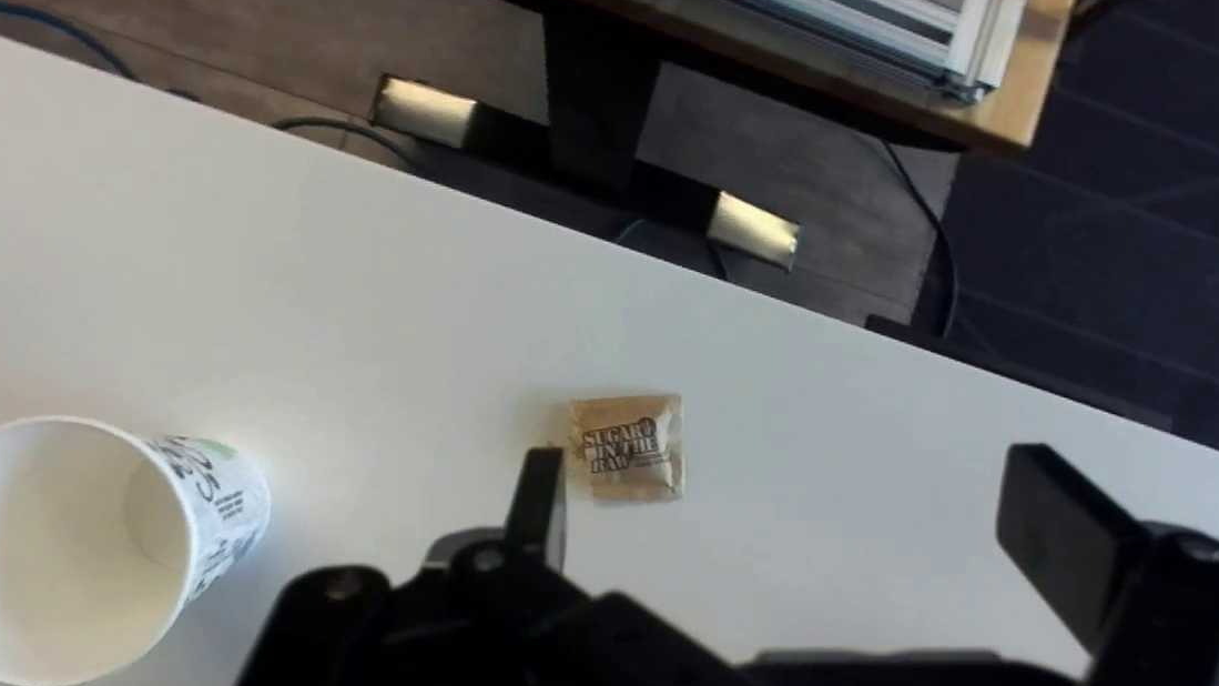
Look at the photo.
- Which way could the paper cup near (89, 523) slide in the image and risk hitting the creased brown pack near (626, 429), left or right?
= right
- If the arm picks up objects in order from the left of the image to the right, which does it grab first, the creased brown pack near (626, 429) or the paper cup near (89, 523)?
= the paper cup
